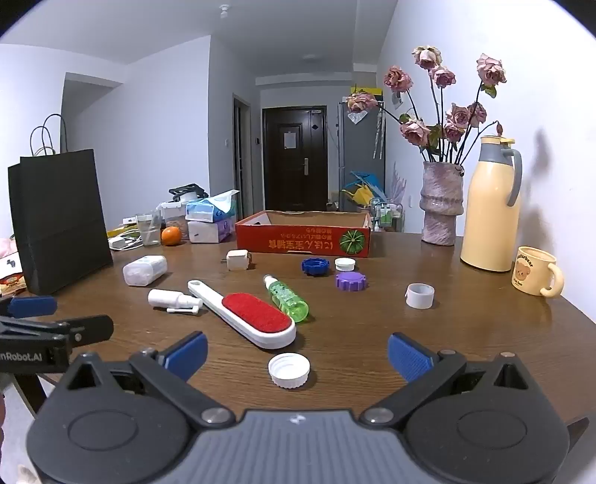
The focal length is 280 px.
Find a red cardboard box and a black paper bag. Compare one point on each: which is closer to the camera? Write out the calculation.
Red cardboard box: at (340, 234), depth ≈ 62.0 cm
Black paper bag: at (69, 239), depth ≈ 49.6 cm
Comparison: 49.6 < 62.0
Closer: black paper bag
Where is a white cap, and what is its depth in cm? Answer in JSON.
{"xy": [288, 368], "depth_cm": 26.9}
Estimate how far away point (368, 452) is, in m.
0.044
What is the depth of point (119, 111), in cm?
262.1
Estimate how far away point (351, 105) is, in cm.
58.9
